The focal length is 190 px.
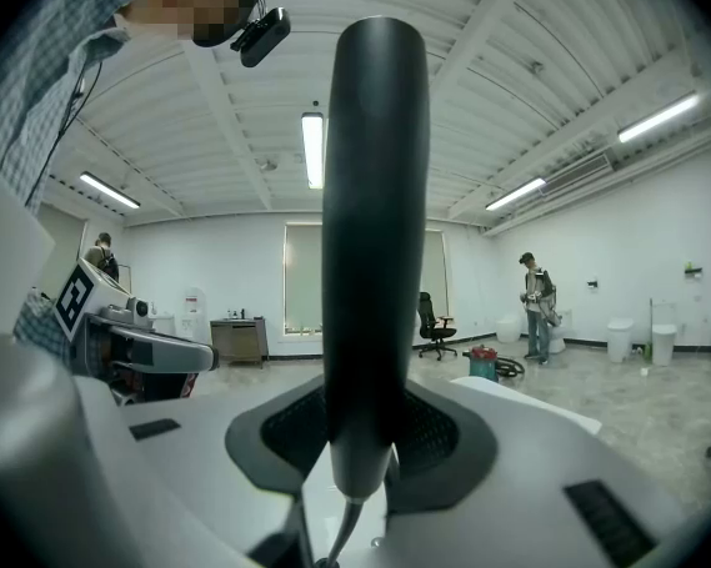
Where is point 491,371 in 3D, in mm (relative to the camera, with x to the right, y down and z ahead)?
(1639, 1076, 1879)

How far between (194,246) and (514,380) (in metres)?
5.992

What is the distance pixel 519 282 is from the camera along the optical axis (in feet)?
12.357

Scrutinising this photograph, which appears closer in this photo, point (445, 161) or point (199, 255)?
point (445, 161)

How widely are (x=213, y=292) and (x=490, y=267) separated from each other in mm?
6666

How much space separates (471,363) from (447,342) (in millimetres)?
2234

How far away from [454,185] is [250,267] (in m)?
4.312

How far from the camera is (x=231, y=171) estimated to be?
245.7 centimetres

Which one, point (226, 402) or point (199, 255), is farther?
point (199, 255)

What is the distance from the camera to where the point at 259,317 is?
339.9cm

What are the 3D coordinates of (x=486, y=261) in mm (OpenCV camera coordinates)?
(3557, -591, 4480)

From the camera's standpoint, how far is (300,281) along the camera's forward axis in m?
3.775

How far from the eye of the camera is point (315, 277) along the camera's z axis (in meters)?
3.848

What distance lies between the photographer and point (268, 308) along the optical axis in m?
3.536

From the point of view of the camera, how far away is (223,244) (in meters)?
3.411

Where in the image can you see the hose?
(339, 537)

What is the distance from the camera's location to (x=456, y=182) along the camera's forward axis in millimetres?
3006

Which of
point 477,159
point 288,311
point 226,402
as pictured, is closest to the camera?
point 226,402
